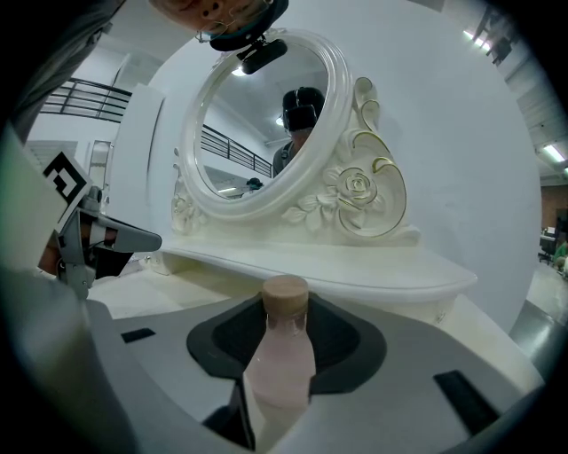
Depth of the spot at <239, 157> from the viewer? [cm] Roughly 417.1 centimetres.
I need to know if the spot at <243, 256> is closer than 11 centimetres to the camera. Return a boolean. False
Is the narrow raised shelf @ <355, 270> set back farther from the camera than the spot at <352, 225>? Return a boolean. False
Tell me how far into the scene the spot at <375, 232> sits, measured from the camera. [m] Roughly 0.190 metres.
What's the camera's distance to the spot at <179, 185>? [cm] Roughly 37.4 centimetres.
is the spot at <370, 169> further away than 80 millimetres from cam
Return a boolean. True
